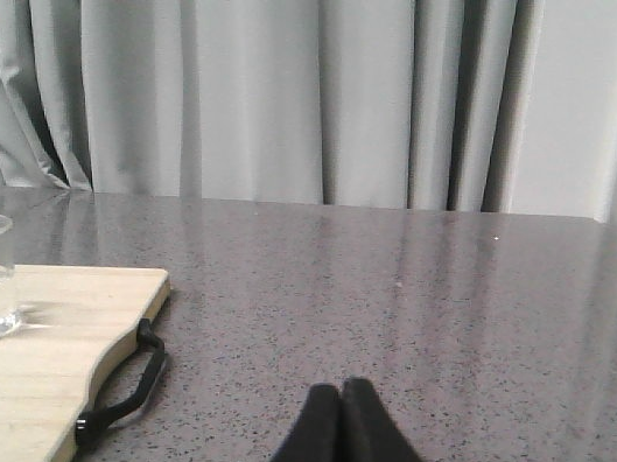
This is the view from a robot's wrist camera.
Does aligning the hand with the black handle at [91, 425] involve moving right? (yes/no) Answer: No
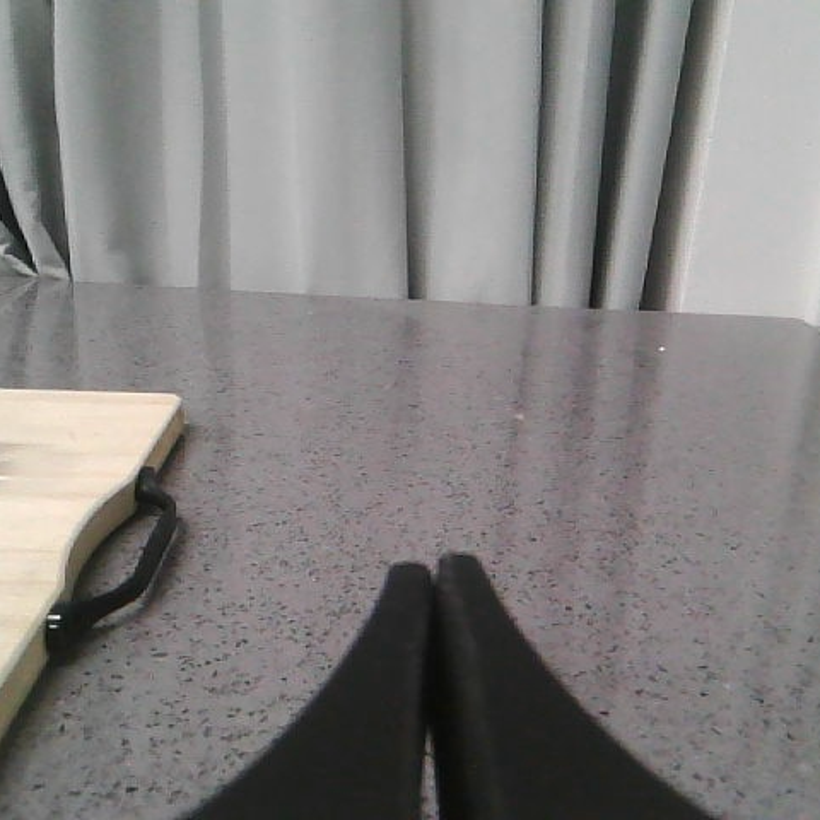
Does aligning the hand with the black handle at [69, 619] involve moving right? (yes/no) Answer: No
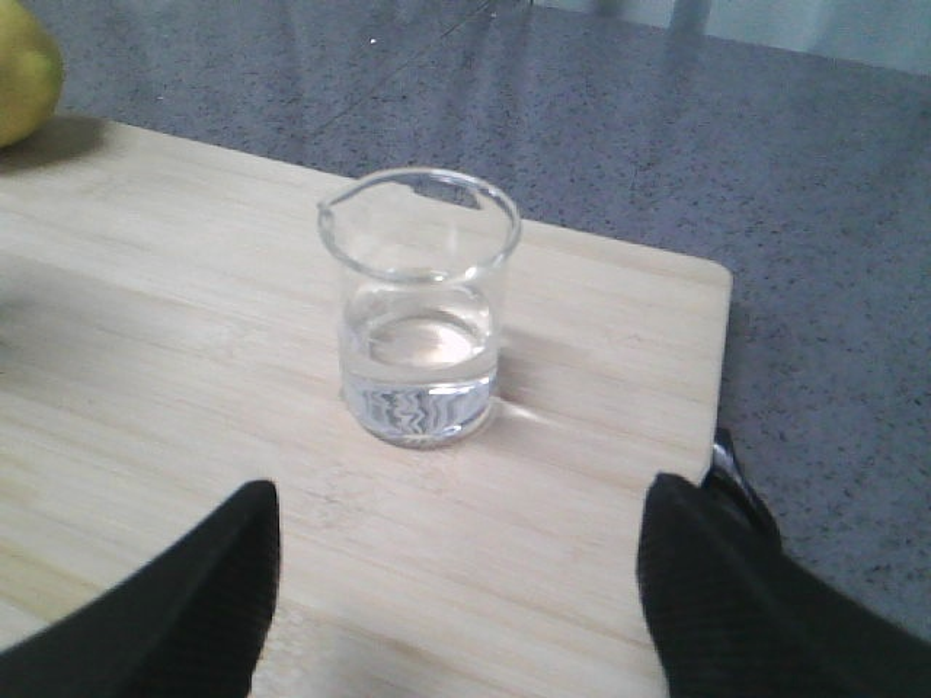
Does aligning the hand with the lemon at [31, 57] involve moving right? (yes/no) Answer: No
